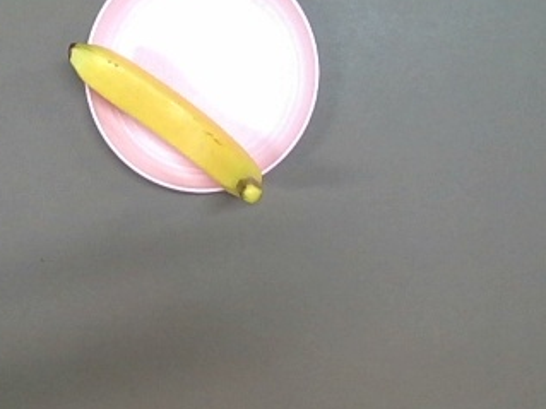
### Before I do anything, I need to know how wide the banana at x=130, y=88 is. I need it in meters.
0.035

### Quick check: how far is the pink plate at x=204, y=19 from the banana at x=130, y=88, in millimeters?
91

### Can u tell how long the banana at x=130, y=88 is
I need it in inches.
7.4

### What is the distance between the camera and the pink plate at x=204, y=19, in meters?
0.559

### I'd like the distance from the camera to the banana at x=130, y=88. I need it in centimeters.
53.4

